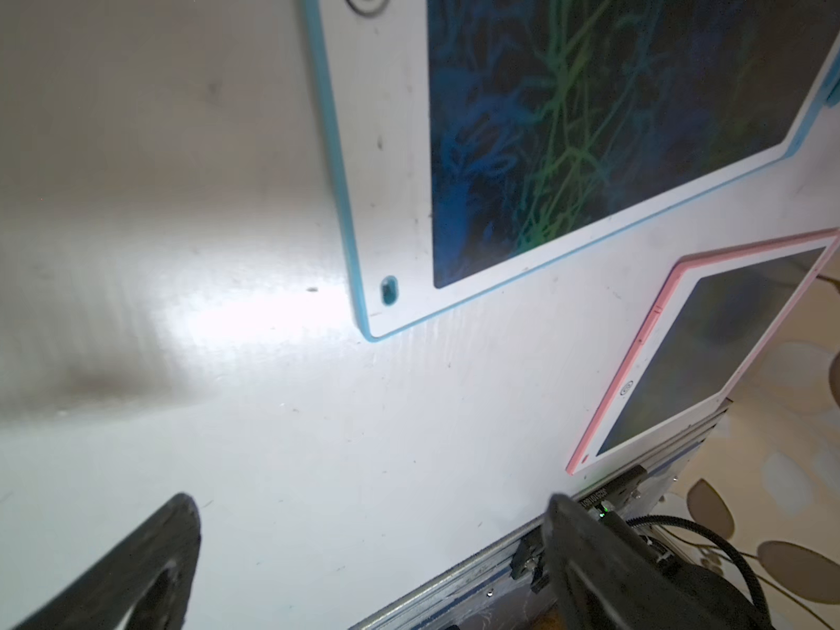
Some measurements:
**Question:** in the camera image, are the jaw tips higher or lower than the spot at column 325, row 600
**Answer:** higher

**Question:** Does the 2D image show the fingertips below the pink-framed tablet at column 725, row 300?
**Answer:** yes

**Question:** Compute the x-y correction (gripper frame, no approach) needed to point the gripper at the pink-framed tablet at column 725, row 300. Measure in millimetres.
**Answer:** 285 right and 30 down

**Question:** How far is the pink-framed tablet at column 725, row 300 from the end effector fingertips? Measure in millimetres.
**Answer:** 346

